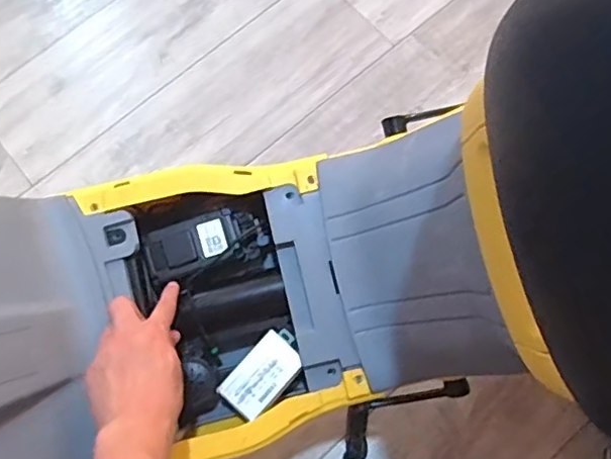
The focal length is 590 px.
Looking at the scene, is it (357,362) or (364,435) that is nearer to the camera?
(357,362)

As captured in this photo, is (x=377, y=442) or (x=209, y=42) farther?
(x=209, y=42)

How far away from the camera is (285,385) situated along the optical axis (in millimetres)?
592

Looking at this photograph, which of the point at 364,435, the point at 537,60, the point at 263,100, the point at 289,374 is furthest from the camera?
the point at 263,100

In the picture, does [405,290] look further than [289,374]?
No

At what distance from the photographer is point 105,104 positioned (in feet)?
3.109

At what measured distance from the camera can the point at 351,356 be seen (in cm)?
56.9

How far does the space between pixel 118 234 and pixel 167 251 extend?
51 mm

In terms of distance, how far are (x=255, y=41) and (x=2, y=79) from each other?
1.373 feet

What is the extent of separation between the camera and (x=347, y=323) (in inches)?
22.31

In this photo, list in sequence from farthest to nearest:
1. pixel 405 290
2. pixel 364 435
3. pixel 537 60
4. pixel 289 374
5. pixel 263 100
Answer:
pixel 263 100 > pixel 364 435 > pixel 289 374 > pixel 405 290 > pixel 537 60

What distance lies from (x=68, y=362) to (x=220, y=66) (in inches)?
22.01

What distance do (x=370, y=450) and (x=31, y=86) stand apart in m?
0.773

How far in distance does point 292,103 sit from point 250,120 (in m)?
0.072

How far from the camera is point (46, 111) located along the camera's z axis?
3.134 feet

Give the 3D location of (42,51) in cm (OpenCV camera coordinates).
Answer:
(-43.4, -29.5, 97.6)

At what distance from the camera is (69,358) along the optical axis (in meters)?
0.522

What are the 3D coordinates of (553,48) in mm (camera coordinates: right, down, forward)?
(102, -75, 240)

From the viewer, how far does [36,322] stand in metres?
0.510

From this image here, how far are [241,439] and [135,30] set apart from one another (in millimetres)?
707

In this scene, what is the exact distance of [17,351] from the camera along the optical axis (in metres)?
0.489

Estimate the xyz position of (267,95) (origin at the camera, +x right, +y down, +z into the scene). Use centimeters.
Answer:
(-6.0, -20.8, 91.2)

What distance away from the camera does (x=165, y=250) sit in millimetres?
607
